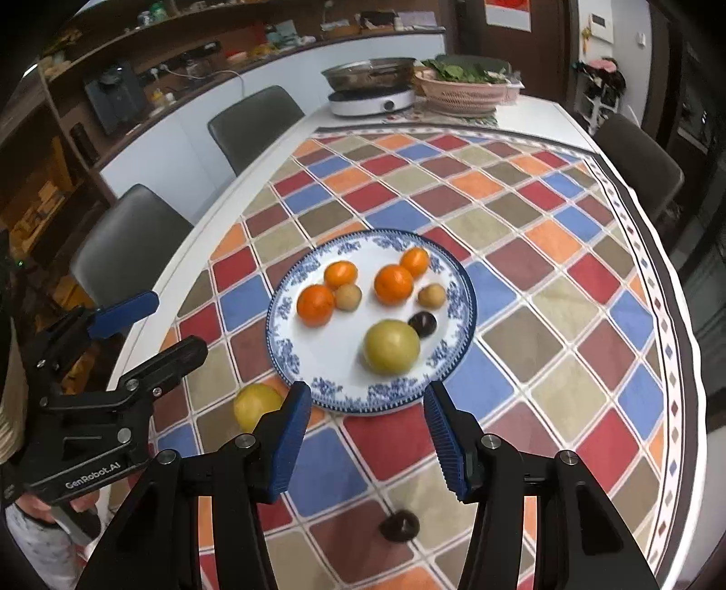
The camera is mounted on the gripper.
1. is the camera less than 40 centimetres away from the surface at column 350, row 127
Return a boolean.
False
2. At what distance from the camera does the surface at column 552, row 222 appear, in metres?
0.317 metres
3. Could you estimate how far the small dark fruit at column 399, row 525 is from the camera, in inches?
6.4 inches
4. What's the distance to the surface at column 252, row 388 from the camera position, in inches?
8.6 inches
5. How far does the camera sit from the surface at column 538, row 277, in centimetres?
27.6 centimetres
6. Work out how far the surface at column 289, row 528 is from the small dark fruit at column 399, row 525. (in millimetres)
101 millimetres
